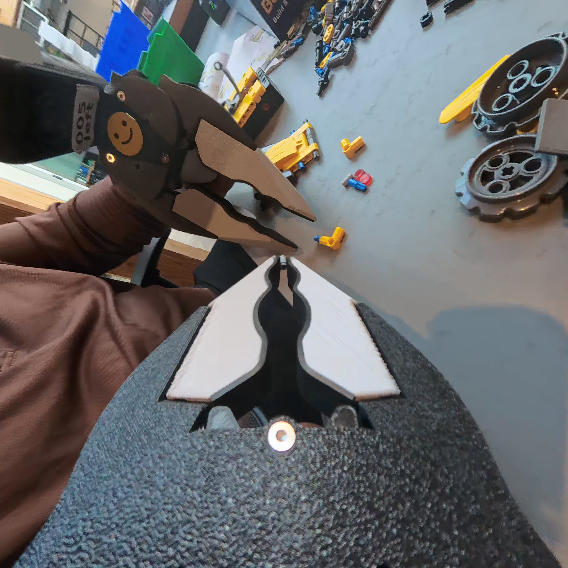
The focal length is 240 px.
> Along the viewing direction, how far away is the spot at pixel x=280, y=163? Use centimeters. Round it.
23 centimeters
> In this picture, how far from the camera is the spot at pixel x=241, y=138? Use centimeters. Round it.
16 centimeters
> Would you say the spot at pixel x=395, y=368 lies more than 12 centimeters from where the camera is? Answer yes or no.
no
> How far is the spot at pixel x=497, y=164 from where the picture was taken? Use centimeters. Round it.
12 centimeters
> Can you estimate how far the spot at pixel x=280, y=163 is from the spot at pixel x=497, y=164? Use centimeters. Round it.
17 centimeters
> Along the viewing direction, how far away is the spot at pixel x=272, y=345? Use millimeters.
248 millimeters
